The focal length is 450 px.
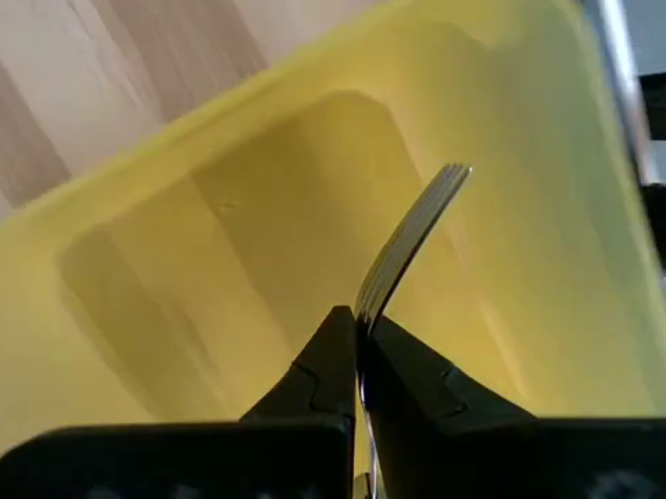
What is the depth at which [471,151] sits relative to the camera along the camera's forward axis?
0.140 m

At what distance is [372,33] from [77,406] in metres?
0.138

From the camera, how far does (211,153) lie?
0.123m

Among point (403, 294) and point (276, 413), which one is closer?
point (276, 413)

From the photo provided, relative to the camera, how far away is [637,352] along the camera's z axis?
0.177m

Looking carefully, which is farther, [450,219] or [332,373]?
[450,219]

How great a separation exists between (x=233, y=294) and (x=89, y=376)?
0.158ft

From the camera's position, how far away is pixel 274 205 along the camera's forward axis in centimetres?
13.1

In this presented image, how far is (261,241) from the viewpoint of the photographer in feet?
0.434

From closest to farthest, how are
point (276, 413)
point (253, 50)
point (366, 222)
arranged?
point (276, 413)
point (253, 50)
point (366, 222)

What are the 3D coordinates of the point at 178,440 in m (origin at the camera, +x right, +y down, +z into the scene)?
(-0.012, 0.014, 0.033)

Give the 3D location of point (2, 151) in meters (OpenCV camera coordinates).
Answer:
(-0.084, -0.025, 0.110)

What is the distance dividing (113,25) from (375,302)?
0.094 m

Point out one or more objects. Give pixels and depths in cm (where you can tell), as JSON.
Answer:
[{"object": "smooth yellow floor", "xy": [219, 264], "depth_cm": 13.1}, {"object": "slim metal fork", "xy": [407, 243]}]

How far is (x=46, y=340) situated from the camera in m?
0.124

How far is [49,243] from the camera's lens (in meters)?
0.118

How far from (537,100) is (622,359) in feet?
0.357

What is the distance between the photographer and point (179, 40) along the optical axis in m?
0.114
